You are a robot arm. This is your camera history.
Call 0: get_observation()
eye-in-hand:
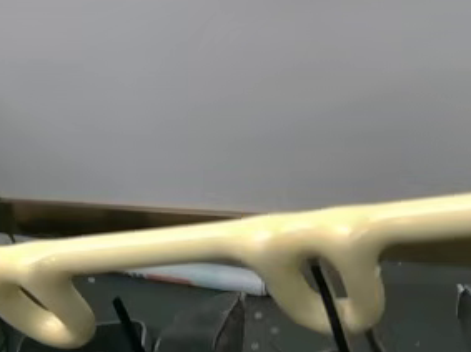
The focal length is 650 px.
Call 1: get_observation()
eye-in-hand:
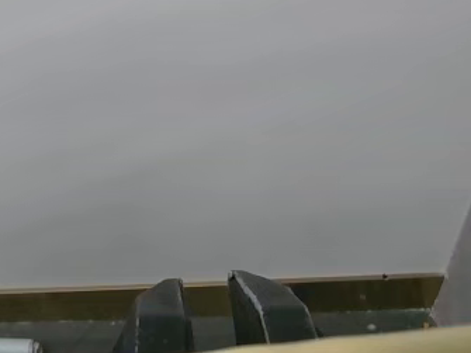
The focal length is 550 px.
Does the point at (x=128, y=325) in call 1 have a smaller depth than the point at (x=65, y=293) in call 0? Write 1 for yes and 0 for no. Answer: 1
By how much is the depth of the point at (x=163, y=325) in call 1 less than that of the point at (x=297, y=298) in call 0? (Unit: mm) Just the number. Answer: 20
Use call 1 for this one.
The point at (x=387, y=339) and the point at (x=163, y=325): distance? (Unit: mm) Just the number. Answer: 30
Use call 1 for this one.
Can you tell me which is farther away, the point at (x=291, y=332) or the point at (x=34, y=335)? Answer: point at (x=34, y=335)
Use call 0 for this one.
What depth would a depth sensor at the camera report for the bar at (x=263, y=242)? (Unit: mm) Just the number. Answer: 96
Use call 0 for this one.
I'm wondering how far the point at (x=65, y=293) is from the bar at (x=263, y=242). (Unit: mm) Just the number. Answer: 40
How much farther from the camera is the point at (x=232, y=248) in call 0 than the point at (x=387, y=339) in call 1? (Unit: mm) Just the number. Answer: 29
